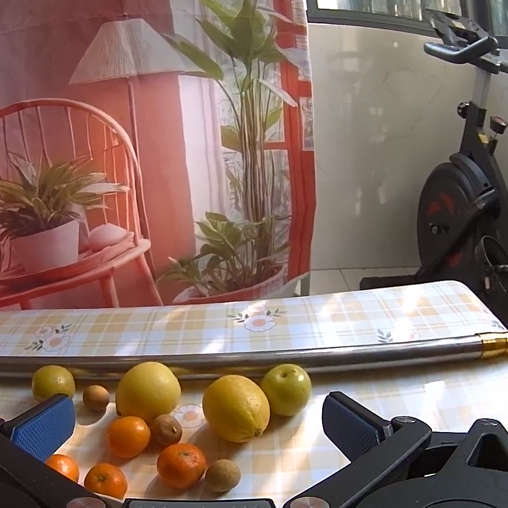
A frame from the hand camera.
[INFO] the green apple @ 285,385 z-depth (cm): 32.2
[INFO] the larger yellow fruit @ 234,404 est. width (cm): 5.2
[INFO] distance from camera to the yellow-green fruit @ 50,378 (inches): 14.1
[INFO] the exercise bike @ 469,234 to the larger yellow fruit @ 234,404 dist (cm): 100.3
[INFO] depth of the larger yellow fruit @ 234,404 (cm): 30.0
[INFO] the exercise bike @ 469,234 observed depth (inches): 35.0
